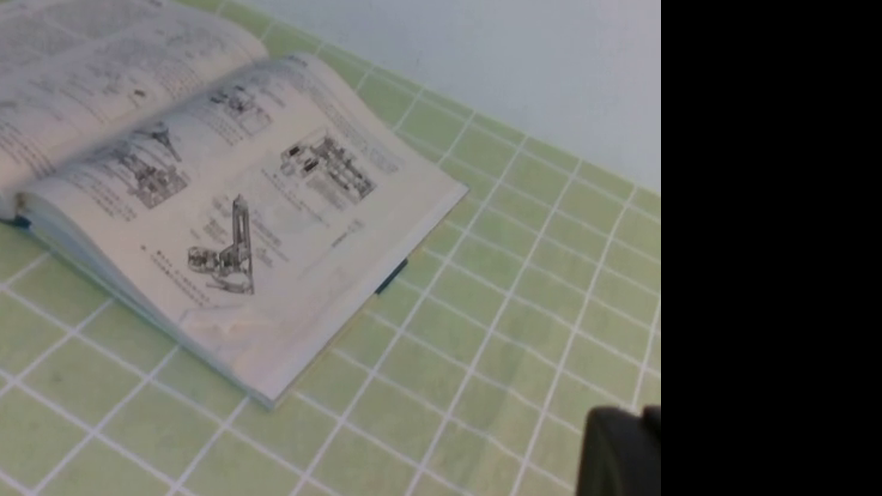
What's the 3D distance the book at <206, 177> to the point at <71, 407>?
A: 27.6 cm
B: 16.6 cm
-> B: 16.6 cm
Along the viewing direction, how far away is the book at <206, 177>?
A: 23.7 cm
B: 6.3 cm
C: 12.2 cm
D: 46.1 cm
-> D: 46.1 cm
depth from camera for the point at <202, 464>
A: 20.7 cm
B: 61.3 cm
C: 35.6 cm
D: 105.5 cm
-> C: 35.6 cm
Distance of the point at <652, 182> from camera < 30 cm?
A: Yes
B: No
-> B: No
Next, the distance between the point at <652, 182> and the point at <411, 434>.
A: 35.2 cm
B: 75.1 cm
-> A: 35.2 cm
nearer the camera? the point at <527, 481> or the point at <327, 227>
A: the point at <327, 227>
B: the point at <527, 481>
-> B: the point at <527, 481>
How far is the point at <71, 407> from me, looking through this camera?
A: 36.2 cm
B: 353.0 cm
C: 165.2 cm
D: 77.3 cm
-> A: 36.2 cm
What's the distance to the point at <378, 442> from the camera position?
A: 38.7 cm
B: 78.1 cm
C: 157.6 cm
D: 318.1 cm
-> A: 38.7 cm
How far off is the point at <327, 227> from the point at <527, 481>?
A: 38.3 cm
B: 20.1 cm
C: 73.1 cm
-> B: 20.1 cm
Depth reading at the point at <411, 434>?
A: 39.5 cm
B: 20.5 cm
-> A: 39.5 cm
